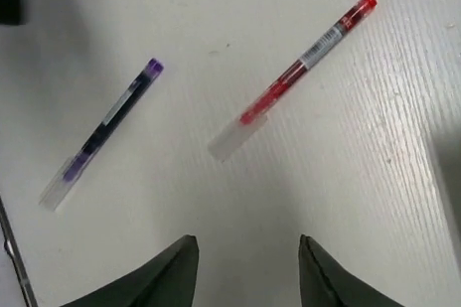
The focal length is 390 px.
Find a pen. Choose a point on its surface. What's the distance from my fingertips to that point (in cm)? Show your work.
Where the fingertips would meet: at (248, 245), depth: about 14.9 cm
Pen: at (242, 126), depth: about 26.6 cm
Ahead = object depth - fingertip depth = 26.6 - 14.9 = 11.7 cm
Right of the fingertips: about -0.9 cm
Down from the fingertips: about -6.8 cm
Straight-line distance = sqrt(ahead^2 + right^2 + down^2) = sqrt(11.7^2 + (-0.9)^2 + (-6.8)^2) = 13.6 cm
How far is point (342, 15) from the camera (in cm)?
24.7
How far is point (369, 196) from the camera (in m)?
0.26
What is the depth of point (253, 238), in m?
0.27
